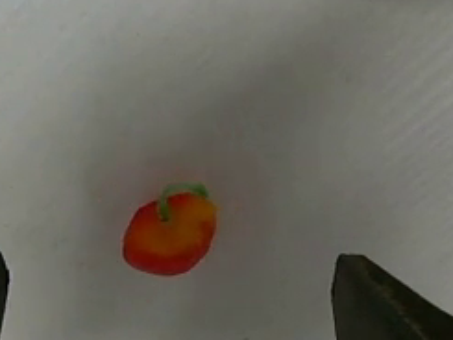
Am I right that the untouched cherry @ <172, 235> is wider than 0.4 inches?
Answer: Yes.
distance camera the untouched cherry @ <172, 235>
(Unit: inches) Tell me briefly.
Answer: Approximately 7.2 inches.
